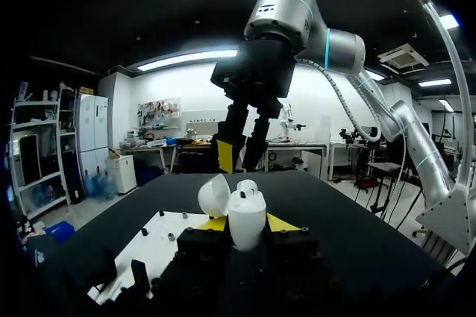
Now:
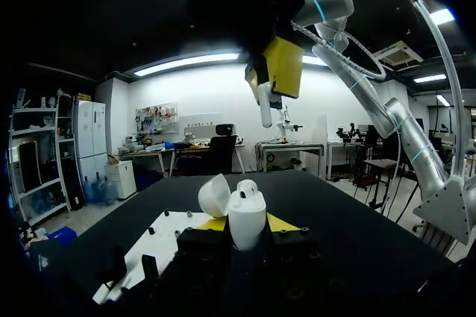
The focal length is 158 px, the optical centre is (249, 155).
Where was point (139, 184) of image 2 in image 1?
[139, 179]
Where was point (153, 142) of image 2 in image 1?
[155, 137]
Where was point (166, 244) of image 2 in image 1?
[158, 247]
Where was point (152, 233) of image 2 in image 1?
[145, 234]
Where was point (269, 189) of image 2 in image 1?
[270, 190]
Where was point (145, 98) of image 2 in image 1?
[147, 92]
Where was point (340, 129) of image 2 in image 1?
[343, 130]
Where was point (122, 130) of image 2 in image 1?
[124, 125]
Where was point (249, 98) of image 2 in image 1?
hidden
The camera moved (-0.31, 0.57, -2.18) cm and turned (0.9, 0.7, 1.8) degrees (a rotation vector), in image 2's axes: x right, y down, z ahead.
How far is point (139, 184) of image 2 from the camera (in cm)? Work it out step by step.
In image 1: (139, 179)
Lens distortion: too large to triangulate
Depth by eye ≈ 241.9 cm
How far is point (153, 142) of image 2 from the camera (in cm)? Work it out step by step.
In image 1: (155, 137)
Lens distortion: too large to triangulate
Depth by eye ≈ 302.7 cm
